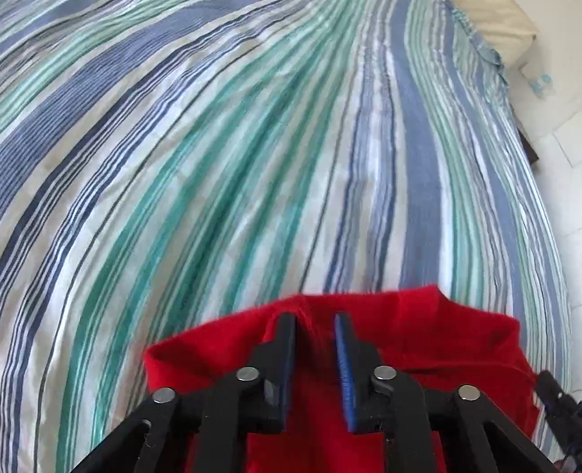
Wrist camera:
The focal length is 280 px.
Tell me how far into the scene the red garment located at (x=440, y=324) sits, measured from the camera.

around 16.3 cm

does the point at (x=237, y=213) sit closer to the lens than the point at (x=224, y=64) does

yes

Can you tell if the striped bedspread located at (x=226, y=154) is more than 7 cm away from the camera?

yes

